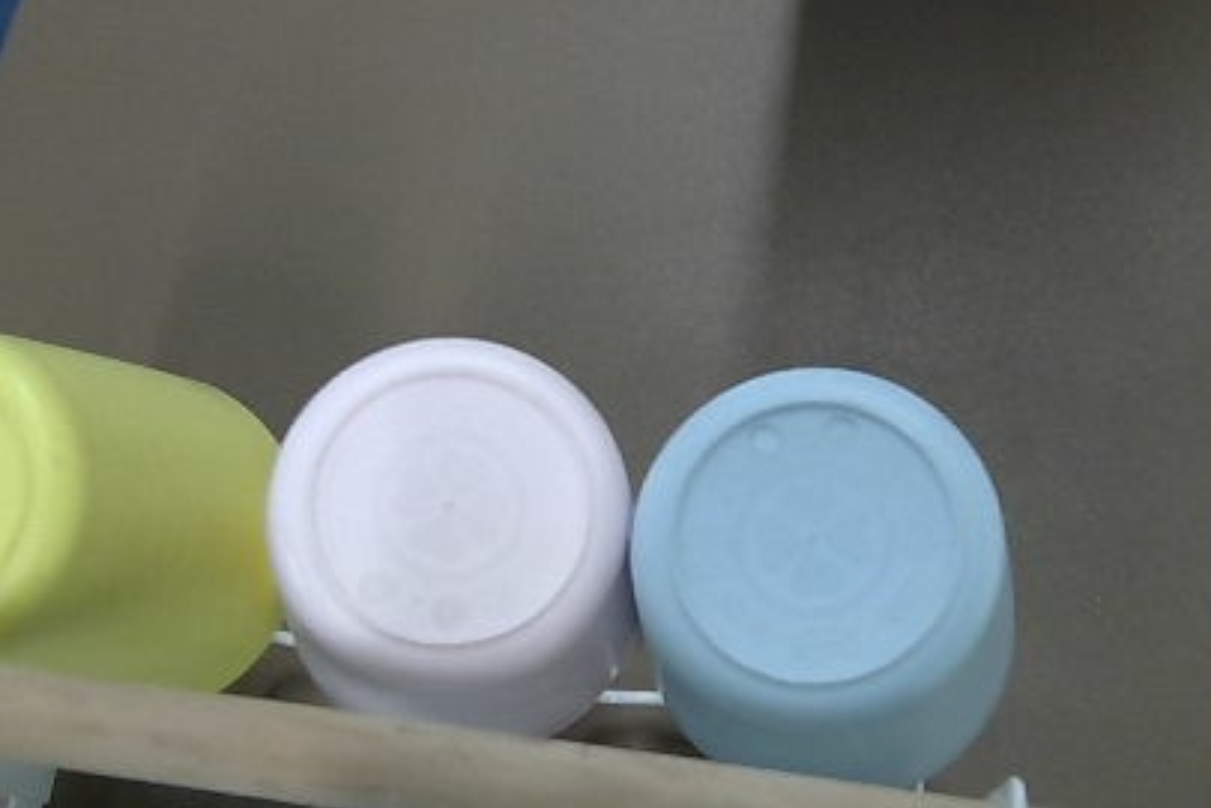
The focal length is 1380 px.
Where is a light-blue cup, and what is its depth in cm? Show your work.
Location: (820, 549)
Endpoints: (635, 577), (1009, 577)
Span in the image = 1009 - 635 = 374 px
Actual span ≈ 5.7 cm
Depth = focal length × actual span / span in the image = 1380 × 5.7 / 374 = 21.0 cm
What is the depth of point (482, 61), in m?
0.429
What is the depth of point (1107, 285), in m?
0.394
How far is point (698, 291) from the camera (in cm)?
40.1
